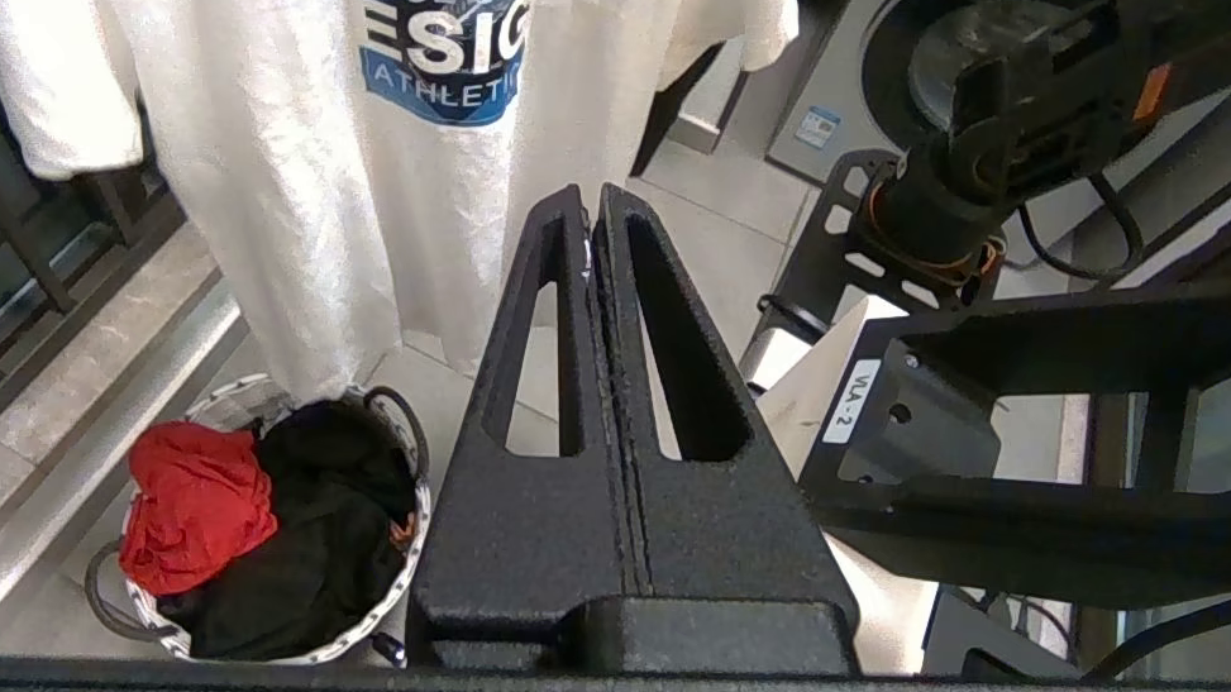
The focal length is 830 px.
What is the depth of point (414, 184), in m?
0.662
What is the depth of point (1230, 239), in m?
1.292
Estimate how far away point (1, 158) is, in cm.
100.3
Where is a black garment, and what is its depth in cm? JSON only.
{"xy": [297, 588], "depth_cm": 96.2}
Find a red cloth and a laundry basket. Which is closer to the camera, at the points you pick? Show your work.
Red cloth: at (203, 519), depth ~ 95.1 cm
Laundry basket: at (247, 405), depth ~ 110.3 cm
Compare the depths: 95.1 < 110.3
Closer: red cloth
